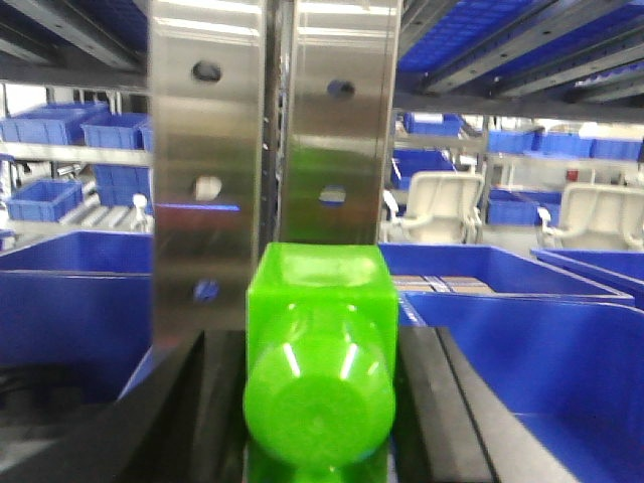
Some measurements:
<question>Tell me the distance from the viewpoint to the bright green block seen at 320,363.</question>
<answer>9.3 centimeters</answer>
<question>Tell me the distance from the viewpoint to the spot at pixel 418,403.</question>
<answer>9.0 centimeters</answer>
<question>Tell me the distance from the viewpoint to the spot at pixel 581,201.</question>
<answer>221.3 centimeters</answer>
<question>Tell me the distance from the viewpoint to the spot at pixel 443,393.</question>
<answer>9.2 centimeters</answer>
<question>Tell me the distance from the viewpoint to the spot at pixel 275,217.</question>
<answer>24.9 centimeters</answer>
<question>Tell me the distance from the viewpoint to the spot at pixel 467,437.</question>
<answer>8.0 centimeters</answer>
